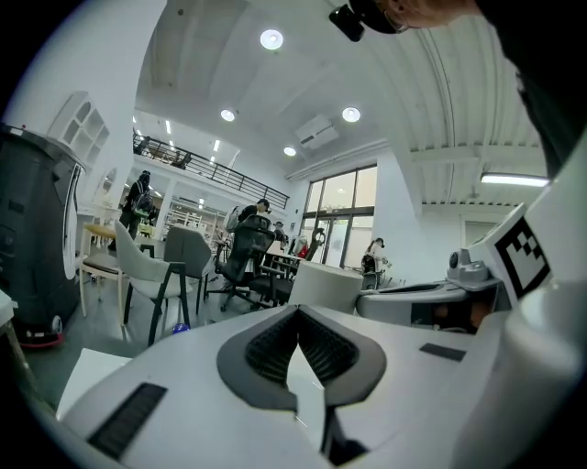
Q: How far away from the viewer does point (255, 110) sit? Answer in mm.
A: Roughly 3834 mm
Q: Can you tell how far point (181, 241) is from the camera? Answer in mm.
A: Roughly 947 mm
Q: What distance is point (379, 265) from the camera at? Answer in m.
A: Roughly 2.645 m
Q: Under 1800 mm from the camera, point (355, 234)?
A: No
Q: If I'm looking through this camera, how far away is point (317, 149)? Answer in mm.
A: Roughly 5061 mm
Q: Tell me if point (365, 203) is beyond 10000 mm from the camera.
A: No
